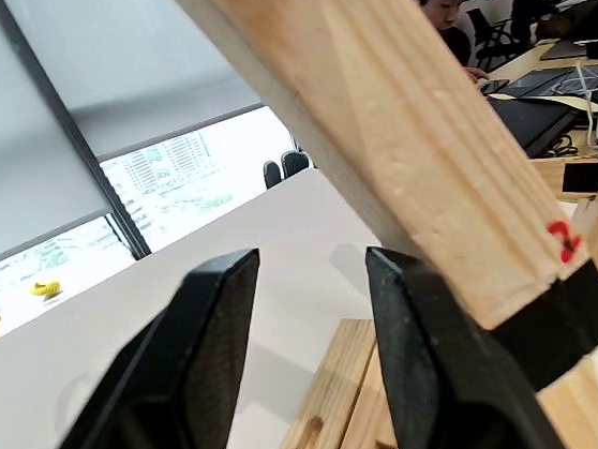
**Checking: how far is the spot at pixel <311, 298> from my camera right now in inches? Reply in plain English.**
From the lens, the spot at pixel <311, 298> is about 13.8 in away.

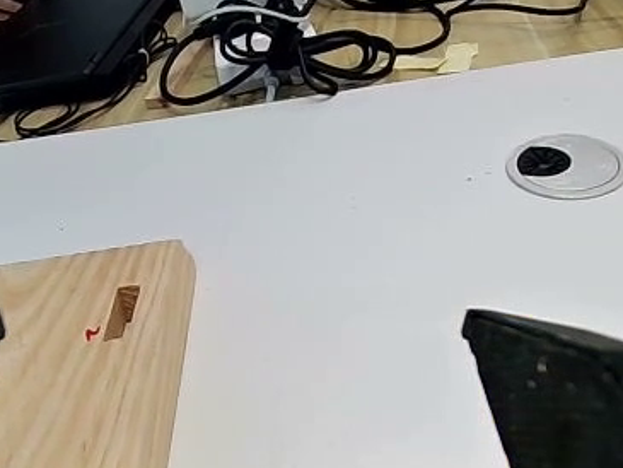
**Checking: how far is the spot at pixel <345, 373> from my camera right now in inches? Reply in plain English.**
From the lens, the spot at pixel <345, 373> is about 9.1 in away.

